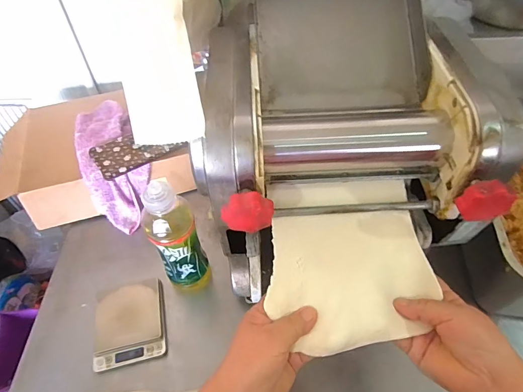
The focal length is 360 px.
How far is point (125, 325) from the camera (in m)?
0.54
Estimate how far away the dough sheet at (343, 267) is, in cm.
36.5
